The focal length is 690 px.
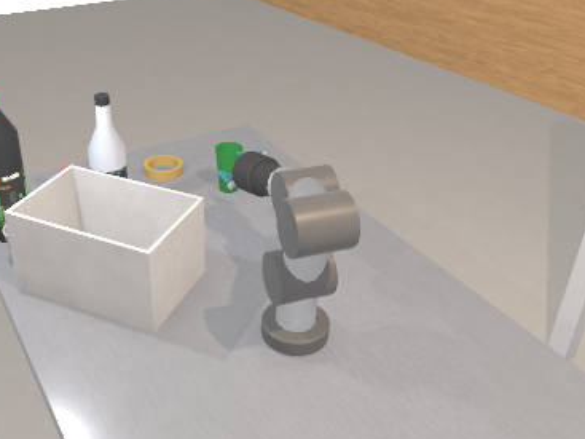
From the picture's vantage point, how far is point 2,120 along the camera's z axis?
1285 mm

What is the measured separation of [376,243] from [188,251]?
43.0 centimetres

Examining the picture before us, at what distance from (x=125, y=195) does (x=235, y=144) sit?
1.203ft

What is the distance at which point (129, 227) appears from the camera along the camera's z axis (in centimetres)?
136.1

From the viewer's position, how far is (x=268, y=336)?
46.15 inches

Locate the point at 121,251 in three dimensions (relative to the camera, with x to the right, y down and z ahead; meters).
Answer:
(-0.285, 0.053, 1.125)

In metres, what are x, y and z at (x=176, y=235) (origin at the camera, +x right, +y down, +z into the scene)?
(-0.204, 0.028, 1.188)

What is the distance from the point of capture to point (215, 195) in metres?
1.608

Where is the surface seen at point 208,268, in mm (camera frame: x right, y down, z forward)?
(-170, 99, 1364)

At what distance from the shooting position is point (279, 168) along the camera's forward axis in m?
1.279

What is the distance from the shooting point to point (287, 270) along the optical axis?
3.596ft

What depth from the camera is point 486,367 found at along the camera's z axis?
1182 millimetres

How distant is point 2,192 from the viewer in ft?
4.375

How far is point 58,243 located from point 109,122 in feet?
0.962

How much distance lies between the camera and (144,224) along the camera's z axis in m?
1.343
